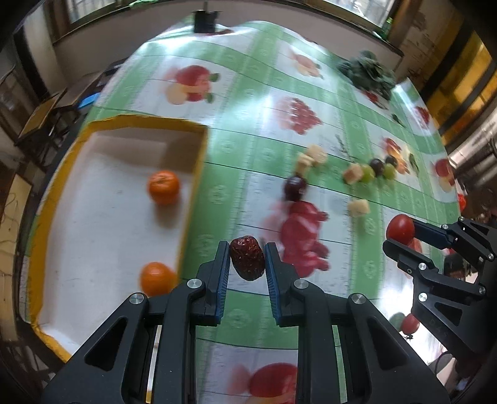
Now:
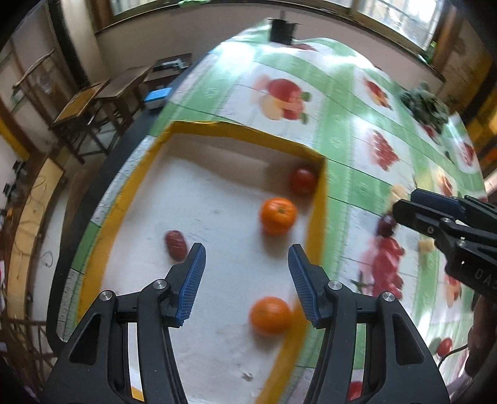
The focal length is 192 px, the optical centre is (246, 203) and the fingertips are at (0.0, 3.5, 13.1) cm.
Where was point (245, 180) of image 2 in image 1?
[144, 161]
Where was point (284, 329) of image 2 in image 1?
[165, 289]
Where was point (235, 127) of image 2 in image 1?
[131, 117]
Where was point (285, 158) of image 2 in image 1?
[178, 136]
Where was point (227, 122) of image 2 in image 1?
[126, 115]
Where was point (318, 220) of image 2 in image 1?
[193, 186]
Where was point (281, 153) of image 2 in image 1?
[173, 132]
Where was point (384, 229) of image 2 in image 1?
[292, 192]
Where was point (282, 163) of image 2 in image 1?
[177, 141]
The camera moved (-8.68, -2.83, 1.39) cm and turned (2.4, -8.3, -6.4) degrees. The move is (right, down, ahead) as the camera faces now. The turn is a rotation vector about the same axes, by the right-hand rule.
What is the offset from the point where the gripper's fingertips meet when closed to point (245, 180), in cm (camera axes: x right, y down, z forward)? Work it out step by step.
Same point in image 1: (144, 161)
Lens distortion: too large to triangulate
Estimated depth: about 21.3 cm
Right of the camera = (x - centre x) * depth / focal length = (245 - 246) * 21.3 / 192 = -0.1 cm
Down from the camera = (y - centre y) * depth / focal length = (180 - 203) * 21.3 / 192 = -2.6 cm
Offset = (right, down, depth) - fingertips = (-0.1, -2.6, 21.3) - (0.0, 3.5, 13.1) = (-0.1, -6.1, 8.2) cm
Would the fingertips close on that exact spot? no
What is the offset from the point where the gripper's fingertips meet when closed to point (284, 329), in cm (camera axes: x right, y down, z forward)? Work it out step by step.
Same point in image 1: (165, 289)
Lens distortion: too large to triangulate
Estimated depth: about 13.1 cm
Right of the camera: about 3.1 cm
Down from the camera: about 10.4 cm
Offset = (right, down, depth) - fingertips = (3.1, 10.4, 13.1) - (0.0, 3.5, 13.1) = (3.1, 6.9, 0.0) cm
Would the fingertips close on that exact spot? no
